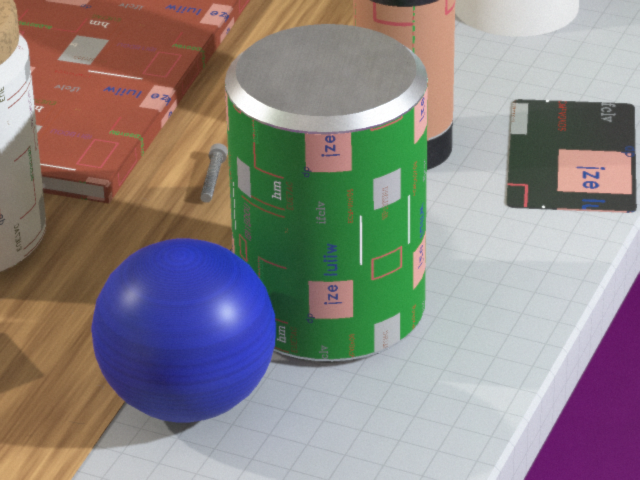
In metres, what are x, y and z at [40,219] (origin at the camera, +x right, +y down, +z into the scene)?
(-0.113, -0.008, 0.934)

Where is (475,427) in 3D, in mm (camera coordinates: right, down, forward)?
(57, 69, 846)

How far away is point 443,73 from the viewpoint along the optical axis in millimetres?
967

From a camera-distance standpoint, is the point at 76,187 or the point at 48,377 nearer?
the point at 48,377

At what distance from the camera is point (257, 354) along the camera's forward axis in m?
0.82

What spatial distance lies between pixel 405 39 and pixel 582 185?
99 millimetres

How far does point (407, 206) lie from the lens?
2.789 feet

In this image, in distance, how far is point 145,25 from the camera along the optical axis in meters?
1.07

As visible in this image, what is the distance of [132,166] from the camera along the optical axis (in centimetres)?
99.0

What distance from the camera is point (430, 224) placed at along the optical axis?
3.131 ft

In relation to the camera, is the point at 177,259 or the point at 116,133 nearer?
the point at 177,259

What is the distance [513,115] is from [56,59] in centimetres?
20.9

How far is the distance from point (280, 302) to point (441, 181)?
0.14 m

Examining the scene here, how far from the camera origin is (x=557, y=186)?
97.5 cm

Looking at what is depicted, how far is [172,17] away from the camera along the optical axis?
108.0 centimetres

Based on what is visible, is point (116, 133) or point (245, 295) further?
point (116, 133)

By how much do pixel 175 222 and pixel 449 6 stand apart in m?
0.14
